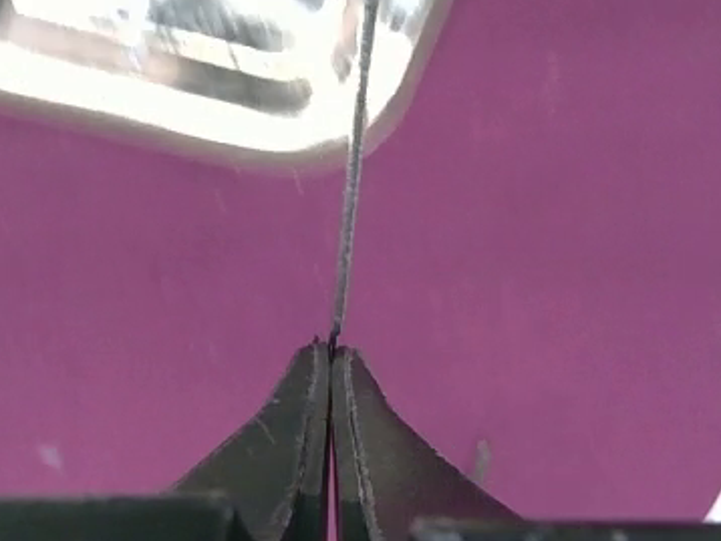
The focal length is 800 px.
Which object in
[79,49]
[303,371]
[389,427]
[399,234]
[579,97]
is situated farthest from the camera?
[399,234]

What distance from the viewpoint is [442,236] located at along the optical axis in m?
0.243

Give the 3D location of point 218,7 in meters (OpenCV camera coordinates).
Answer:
(-0.035, -0.065, 0.194)

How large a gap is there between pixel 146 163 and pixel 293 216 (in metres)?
0.045

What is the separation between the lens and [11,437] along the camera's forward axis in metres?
0.289

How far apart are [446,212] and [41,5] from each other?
123 mm

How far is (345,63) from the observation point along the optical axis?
20.4 cm

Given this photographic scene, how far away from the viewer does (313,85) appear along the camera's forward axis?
0.208m

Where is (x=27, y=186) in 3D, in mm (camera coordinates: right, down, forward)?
(-95, -24, 223)

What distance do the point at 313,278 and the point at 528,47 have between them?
9.4 cm

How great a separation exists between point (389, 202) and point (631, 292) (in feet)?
0.291

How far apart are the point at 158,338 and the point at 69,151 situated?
72 mm

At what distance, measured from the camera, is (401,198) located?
0.766ft

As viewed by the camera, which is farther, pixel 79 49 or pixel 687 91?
pixel 687 91

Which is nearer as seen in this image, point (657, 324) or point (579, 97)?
point (579, 97)

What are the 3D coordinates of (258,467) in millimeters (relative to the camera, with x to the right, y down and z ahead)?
(-11, 22, 87)

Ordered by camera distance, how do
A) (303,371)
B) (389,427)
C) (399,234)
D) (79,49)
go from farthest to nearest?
1. (399,234)
2. (79,49)
3. (303,371)
4. (389,427)

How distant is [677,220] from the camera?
245 millimetres

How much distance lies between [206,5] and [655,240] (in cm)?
15.2

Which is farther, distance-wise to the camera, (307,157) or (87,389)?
(87,389)

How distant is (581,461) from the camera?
1.027ft

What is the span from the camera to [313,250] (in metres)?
0.243

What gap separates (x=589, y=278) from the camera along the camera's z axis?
256 mm
